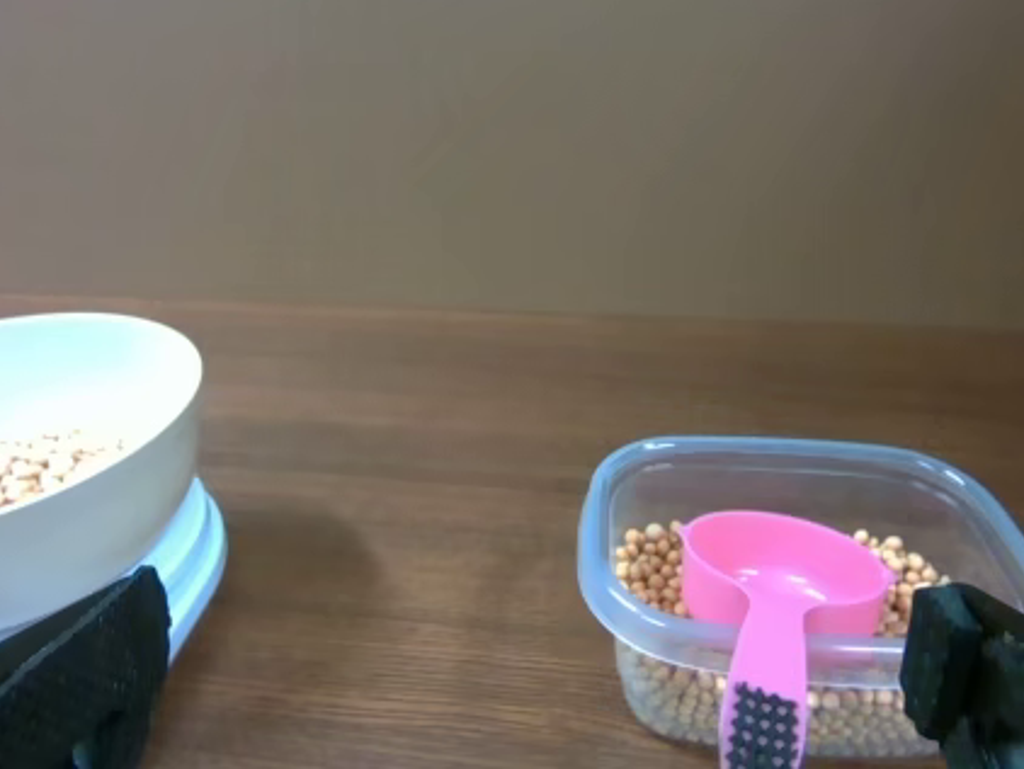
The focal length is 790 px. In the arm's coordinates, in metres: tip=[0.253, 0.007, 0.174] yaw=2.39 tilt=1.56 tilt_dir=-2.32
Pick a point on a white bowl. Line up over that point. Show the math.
White bowl: at (6, 379)
Where the gripper would land: below the image
Error right in the image ≈ -0.258 m
Error up in the image ≈ 0.251 m
Image right, in the arm's axes = (cos(yaw), sin(yaw)) = (cos(2.39), sin(2.39)) = (-0.731, 0.683)
Image up, in the arm's axes = (-sin(yaw), cos(yaw)) = (-0.683, -0.731)
Move = error right × image right + error up × image up = -0.258 × (-0.731, 0.683) + 0.251 × (-0.683, -0.731) = (0.017, -0.360) m
New position = tip + move = (0.253, 0.007) + (0.017, -0.360) = (0.270, -0.353) m
Distance to move = √(0.017² + (-0.360)²) = 0.360 m
Lined up already (within 0.02 m)? 0.360 ≥ 0.02, so no
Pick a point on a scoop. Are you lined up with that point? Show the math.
Scoop: at (797, 559)
Where the gripper would land: below the image
Error right in the image ≈ 0.099 m
Error up in the image ≈ 0.175 m
Image right, in the arm's axes = (cos(yaw), sin(yaw)) = (cos(2.39), sin(2.39)) = (-0.731, 0.683)
Image up, in the arm's axes = (-sin(yaw), cos(yaw)) = (-0.683, -0.731)
Move = error right × image right + error up × image up = 0.099 × (-0.731, 0.683) + 0.175 × (-0.683, -0.731) = (-0.192, -0.060) m
New position = tip + move = (0.253, 0.007) + (-0.192, -0.060) = (0.061, -0.053) m
Distance to move = √((-0.192)² + (-0.060)²) = 0.201 m
Lined up (within 0.02 m)? 0.201 ≥ 0.02, so no
